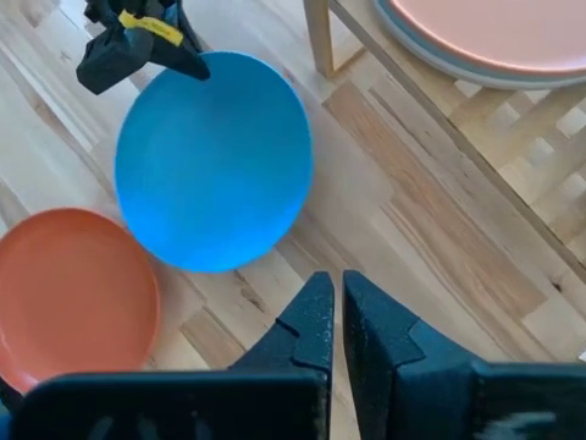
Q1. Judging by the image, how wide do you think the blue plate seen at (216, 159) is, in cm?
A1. 18.8 cm

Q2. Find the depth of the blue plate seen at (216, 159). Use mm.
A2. 378 mm

